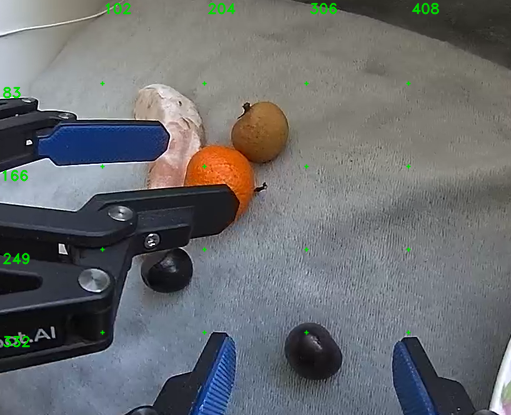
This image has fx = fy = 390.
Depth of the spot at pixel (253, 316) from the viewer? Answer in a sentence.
The spot at pixel (253, 316) has a depth from the camera of 0.164m.
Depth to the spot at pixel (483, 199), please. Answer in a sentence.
From the viewpoint of this photo, the spot at pixel (483, 199) is 0.145m away.
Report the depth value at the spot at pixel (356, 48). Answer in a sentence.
From the viewpoint of this photo, the spot at pixel (356, 48) is 0.203m away.
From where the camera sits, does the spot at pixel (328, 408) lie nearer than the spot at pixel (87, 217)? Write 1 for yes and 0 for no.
0
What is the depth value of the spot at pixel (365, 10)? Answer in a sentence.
Measured from the camera, the spot at pixel (365, 10) is 0.231m away.
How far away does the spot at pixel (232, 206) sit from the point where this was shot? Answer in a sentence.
From the lens, the spot at pixel (232, 206) is about 0.136m away.
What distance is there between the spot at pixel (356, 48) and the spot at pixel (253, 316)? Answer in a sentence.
The distance from the spot at pixel (356, 48) to the spot at pixel (253, 316) is 0.156m.
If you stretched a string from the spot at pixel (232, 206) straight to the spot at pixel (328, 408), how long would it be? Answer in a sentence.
The distance separating the spot at pixel (232, 206) and the spot at pixel (328, 408) is roughly 0.088m.
